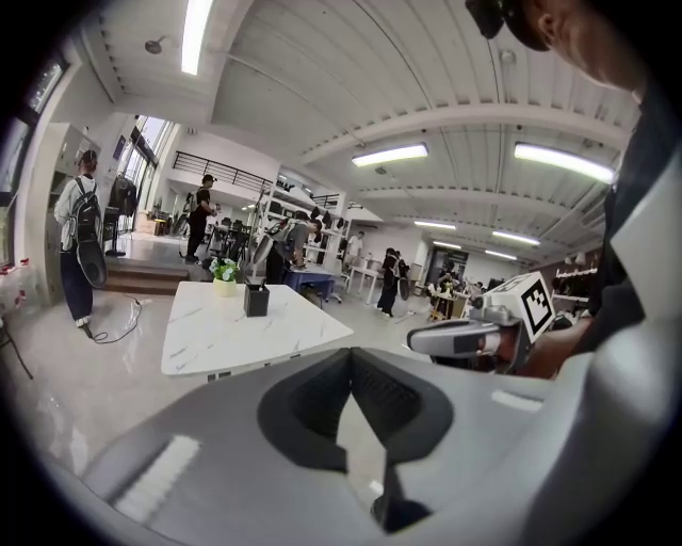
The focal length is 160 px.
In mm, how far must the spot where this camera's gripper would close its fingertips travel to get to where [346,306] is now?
3316

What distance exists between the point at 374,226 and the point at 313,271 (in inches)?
146.58

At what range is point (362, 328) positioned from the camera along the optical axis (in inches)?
98.18

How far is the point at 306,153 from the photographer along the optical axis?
280.5cm

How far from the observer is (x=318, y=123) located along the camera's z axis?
1.89 m

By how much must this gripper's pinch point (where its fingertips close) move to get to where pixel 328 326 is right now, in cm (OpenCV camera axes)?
(-7.3, 20.5, 61.5)

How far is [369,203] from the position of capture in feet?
15.48

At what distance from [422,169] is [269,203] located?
107.77 inches

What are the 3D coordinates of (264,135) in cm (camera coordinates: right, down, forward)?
(-143.7, -250.7, 226.1)

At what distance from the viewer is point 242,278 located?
113.57 inches

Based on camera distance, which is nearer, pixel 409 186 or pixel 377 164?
pixel 377 164

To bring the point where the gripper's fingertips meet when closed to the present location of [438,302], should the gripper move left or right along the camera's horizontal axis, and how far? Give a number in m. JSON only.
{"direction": "right", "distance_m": 2.075}

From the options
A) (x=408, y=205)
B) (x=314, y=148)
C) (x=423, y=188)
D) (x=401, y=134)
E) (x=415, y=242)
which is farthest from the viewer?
(x=415, y=242)

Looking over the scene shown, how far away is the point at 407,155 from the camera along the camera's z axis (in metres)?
1.72

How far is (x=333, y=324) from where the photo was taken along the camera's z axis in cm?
75.4

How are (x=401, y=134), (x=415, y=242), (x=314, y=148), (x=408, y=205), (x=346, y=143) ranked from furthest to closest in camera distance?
(x=415, y=242), (x=408, y=205), (x=314, y=148), (x=346, y=143), (x=401, y=134)

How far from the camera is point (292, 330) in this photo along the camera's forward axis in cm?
61.4

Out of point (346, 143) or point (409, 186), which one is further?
point (409, 186)

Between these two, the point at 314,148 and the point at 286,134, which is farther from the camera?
the point at 314,148

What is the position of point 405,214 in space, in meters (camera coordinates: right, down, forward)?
(2.151, -1.951, 5.134)

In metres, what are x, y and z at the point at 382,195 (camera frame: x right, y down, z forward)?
(1.022, -1.982, 3.890)

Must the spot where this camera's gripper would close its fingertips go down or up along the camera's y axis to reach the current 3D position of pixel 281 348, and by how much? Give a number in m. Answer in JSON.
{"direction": "down", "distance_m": 0.199}

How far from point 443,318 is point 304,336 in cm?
356.4

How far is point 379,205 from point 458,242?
10.068ft

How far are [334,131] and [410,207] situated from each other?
3.22 m

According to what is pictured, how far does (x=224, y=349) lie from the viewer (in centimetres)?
38.1

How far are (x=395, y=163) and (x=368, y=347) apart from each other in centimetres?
309.5
